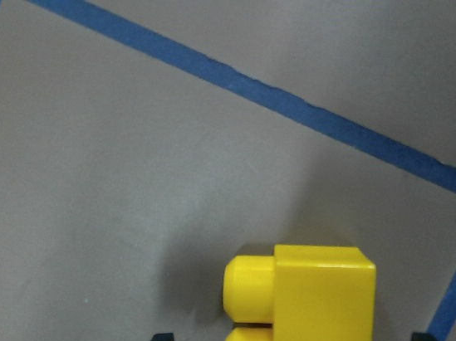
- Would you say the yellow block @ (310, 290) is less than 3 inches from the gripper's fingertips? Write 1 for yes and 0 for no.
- 1
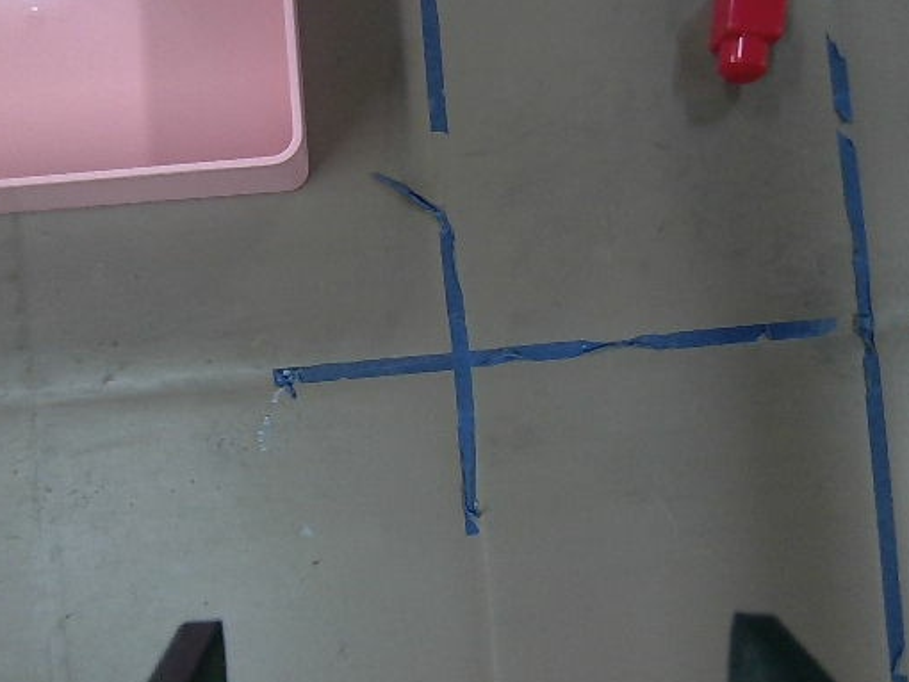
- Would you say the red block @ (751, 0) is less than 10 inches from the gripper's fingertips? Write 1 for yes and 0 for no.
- 0
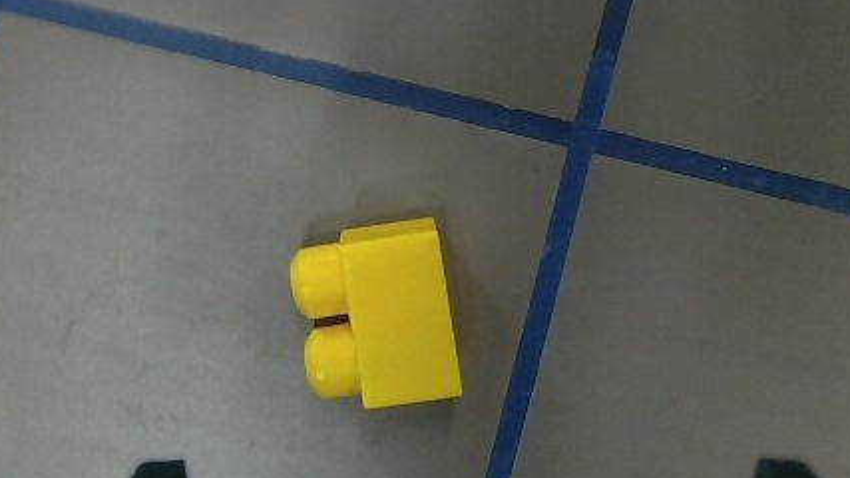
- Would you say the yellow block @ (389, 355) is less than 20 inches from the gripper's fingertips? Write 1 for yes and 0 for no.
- 1
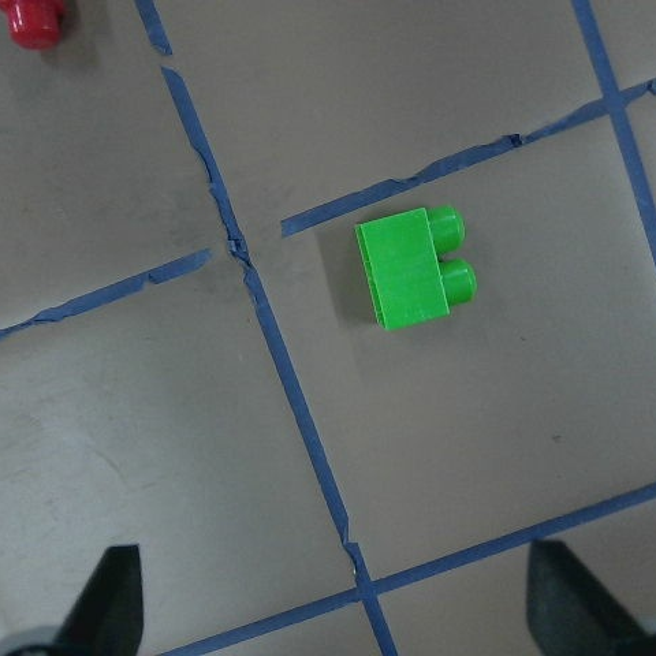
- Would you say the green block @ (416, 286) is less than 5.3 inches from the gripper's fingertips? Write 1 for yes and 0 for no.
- 0
